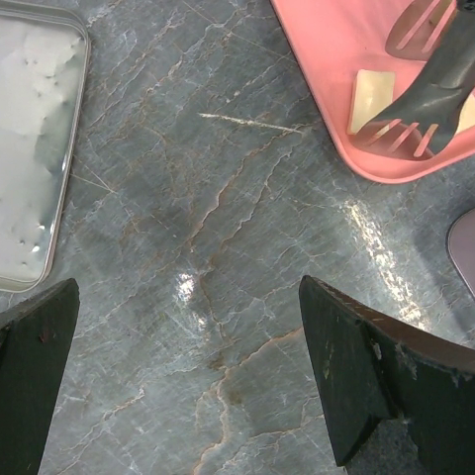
Q1. What's the lateral misalignment of the pink tray @ 337,37 relative to the jaws? Reply in plain English.
A1. Maybe 0.091 meters to the right.

Q2. Project the fingertip-to-pink tray @ 337,37 vector onto the approach axis: how long is it? Reply in plain English.
A2. Estimated 0.165 meters.

